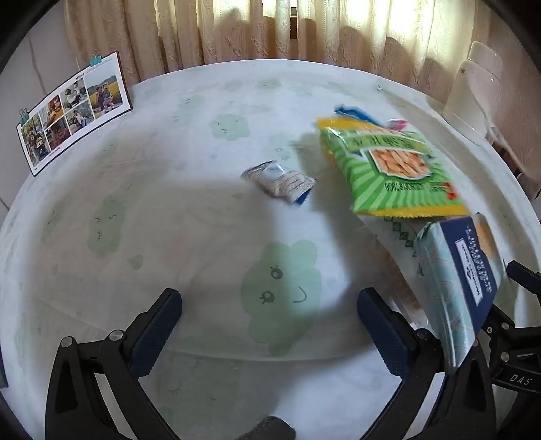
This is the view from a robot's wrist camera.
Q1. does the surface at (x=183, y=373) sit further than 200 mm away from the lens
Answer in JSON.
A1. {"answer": false}

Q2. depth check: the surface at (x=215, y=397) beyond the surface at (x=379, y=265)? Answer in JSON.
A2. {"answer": false}

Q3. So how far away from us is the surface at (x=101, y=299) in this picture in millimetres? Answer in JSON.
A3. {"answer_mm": 104}

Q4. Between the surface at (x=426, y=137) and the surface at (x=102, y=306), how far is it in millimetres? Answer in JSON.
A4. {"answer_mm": 418}

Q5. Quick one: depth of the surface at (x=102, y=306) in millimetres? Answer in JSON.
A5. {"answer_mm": 102}

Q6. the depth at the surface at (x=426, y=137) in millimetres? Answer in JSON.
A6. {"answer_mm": 224}

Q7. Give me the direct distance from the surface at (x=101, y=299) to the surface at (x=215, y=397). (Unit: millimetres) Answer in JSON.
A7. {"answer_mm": 100}

